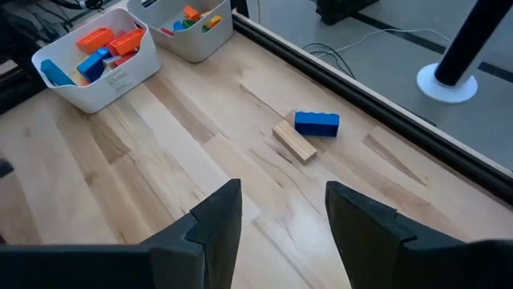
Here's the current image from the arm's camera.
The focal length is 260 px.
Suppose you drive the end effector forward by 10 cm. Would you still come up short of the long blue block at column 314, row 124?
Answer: Yes.
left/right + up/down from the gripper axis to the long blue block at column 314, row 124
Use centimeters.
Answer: 6.9 cm to the right / 4.7 cm down.
